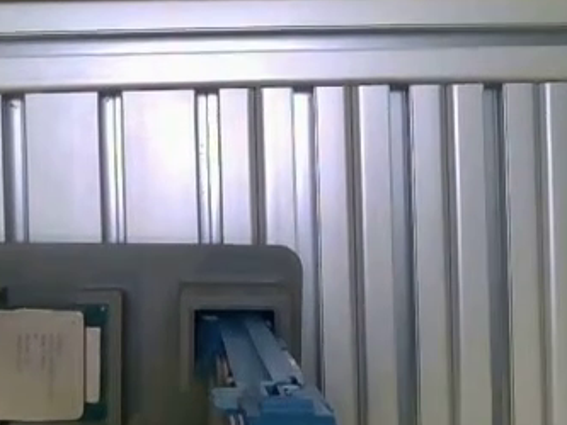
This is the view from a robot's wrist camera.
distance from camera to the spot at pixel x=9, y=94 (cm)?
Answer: 26.4
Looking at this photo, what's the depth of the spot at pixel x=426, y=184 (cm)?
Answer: 28.3
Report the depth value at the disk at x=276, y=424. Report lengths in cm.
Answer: 12.7
